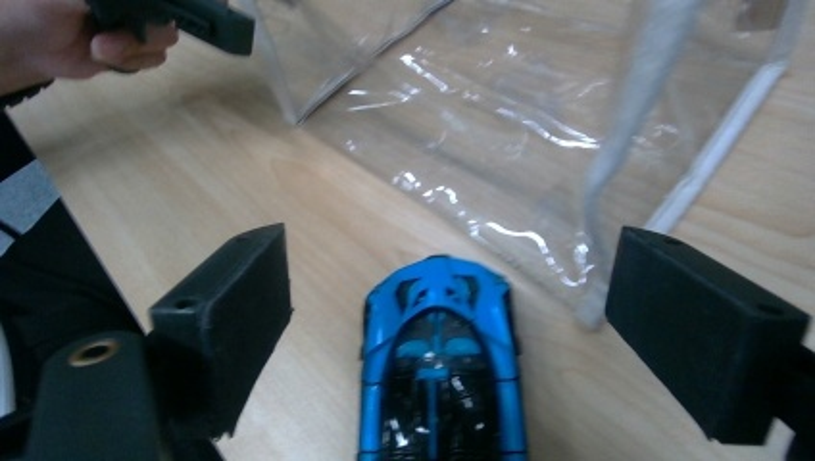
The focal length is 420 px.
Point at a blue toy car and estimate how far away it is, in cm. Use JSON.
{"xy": [443, 410], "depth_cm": 15.0}
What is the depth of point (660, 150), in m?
0.231
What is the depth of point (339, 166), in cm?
27.8
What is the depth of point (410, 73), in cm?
31.7
